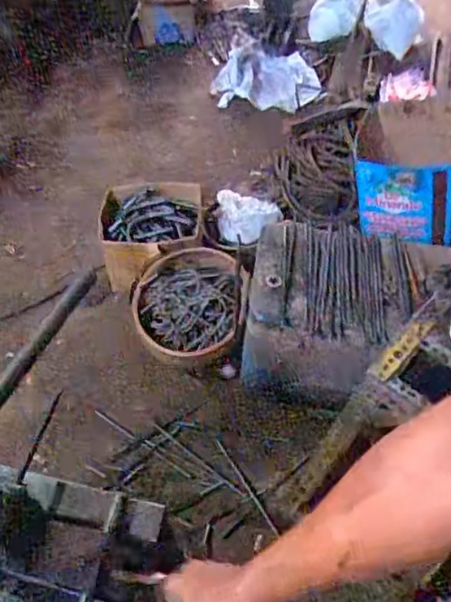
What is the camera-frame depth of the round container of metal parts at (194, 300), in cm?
153.7
